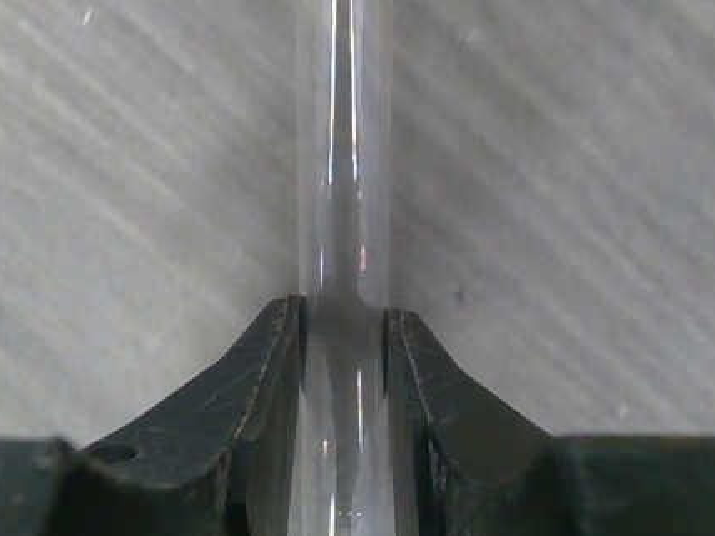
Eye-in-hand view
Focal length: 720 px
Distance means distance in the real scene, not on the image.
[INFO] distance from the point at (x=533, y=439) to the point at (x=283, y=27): 3.8 inches
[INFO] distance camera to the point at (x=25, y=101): 5.7 inches
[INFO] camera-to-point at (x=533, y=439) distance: 3.3 inches
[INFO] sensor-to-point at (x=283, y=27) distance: 5.6 inches
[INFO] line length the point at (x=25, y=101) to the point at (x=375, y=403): 3.8 inches
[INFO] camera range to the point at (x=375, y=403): 6.2 inches
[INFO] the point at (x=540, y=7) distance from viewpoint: 5.7 inches
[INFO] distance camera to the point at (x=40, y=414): 6.2 inches
